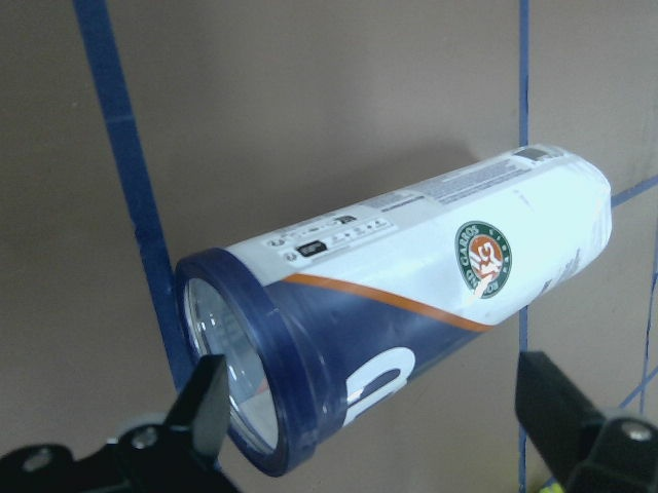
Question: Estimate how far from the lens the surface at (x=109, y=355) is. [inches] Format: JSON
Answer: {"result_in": 6.9}

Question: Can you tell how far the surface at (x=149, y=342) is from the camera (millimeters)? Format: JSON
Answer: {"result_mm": 184}

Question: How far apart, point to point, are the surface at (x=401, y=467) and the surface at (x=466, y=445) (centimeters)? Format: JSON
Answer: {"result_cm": 6.5}

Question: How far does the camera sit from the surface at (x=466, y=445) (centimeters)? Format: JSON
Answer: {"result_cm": 33.5}

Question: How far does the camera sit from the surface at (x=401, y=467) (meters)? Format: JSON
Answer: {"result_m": 0.295}

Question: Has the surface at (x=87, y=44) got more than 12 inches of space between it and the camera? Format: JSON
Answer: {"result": false}

